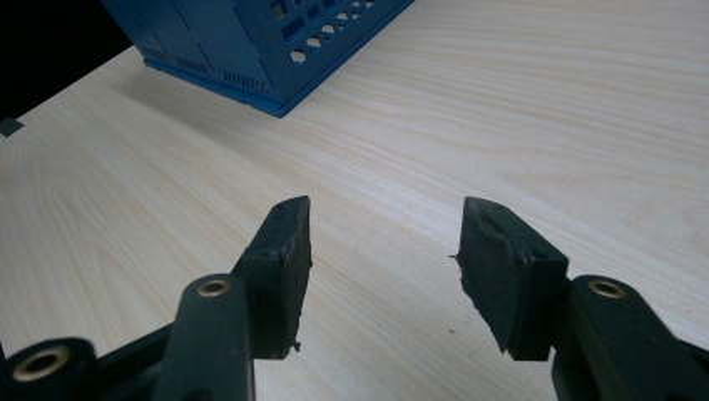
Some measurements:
the depth at the spot at x=438, y=174 (centimeters)?
In camera coordinates, the spot at x=438, y=174 has a depth of 20 centimetres.

How far would I have to move to get from the spot at x=562, y=191 to the spot at x=206, y=132 in a straight line (centimeters)?
The 3D distance between the spot at x=562, y=191 and the spot at x=206, y=132 comes to 25 centimetres.

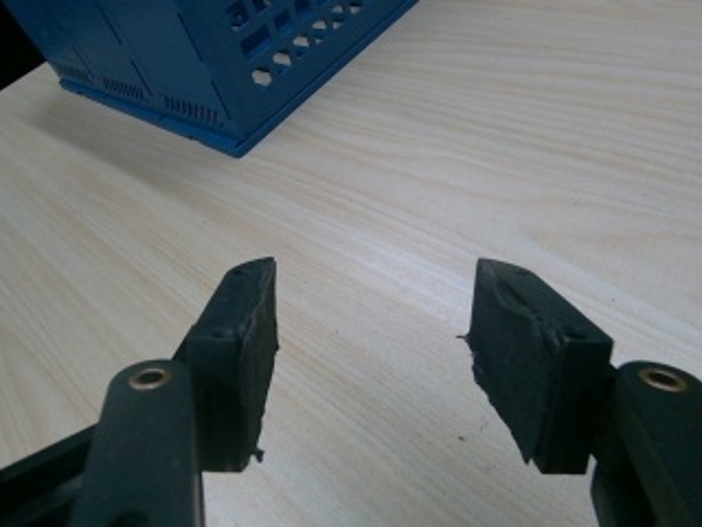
the depth at the spot at x=316, y=372 (centimeters)?
In camera coordinates, the spot at x=316, y=372 has a depth of 18 centimetres.

How far would I have to move to get from the spot at x=316, y=372 to the spot at x=238, y=84 in a straight line (centimeters)?
The 3D distance between the spot at x=316, y=372 and the spot at x=238, y=84 comes to 17 centimetres.

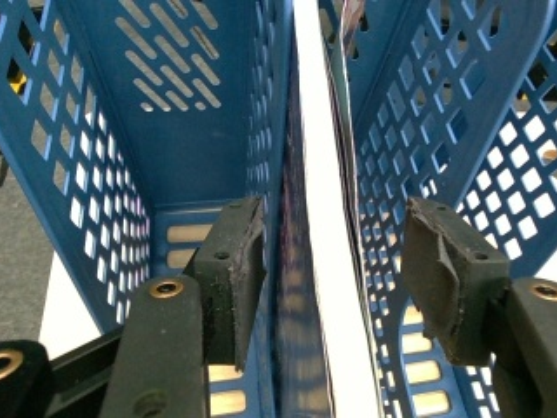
the depth at the spot at x=545, y=44 (centimeters)?
In camera coordinates, the spot at x=545, y=44 has a depth of 20 centimetres.

How far would I have to move to get from the spot at x=46, y=140 to the spot at x=545, y=44 in a straight line (centimeters)?
The 3D distance between the spot at x=46, y=140 and the spot at x=545, y=44 comes to 26 centimetres.

